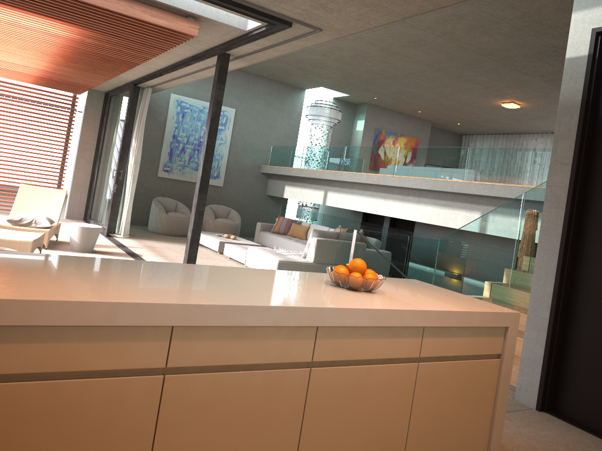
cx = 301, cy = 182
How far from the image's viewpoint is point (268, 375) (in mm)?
2017

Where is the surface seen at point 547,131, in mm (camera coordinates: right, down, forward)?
(7162, -1460, 15123)

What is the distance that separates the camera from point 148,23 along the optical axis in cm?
512

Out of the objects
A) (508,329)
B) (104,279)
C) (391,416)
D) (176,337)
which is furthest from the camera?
(508,329)

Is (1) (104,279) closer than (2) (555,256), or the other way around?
(1) (104,279)

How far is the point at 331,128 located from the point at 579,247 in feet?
35.2

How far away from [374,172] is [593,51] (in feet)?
21.1

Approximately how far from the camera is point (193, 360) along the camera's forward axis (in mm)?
1851

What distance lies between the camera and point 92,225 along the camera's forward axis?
313 inches

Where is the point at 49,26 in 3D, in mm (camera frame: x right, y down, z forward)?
(-2834, -1759, 5859)

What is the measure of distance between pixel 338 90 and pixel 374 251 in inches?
283

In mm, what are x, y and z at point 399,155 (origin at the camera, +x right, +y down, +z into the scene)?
(1857, -503, 9797)

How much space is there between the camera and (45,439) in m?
1.61

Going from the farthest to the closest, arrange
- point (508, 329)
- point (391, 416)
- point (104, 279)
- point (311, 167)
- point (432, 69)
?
point (311, 167) > point (432, 69) > point (508, 329) > point (391, 416) > point (104, 279)

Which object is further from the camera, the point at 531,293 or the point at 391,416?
the point at 531,293

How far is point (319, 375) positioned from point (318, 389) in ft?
0.20

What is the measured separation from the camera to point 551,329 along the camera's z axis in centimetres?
396

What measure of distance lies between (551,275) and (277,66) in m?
9.43

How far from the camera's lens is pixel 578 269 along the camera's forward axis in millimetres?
3998

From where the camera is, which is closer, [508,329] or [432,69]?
[508,329]

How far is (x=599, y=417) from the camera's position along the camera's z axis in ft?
12.2

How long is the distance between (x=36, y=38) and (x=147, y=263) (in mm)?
5379

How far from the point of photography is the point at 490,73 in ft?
33.5
